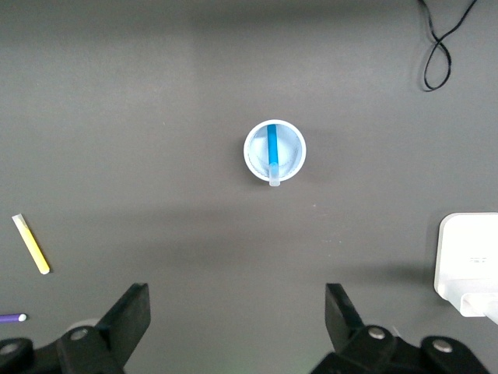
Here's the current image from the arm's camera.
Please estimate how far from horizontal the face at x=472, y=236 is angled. 4 degrees
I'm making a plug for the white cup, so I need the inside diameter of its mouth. 8 cm
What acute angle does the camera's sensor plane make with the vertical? 76 degrees
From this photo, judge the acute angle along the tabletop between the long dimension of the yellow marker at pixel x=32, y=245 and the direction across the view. 70 degrees
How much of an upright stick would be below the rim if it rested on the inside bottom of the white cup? 10 cm
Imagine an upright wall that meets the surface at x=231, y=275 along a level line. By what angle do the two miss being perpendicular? 0 degrees
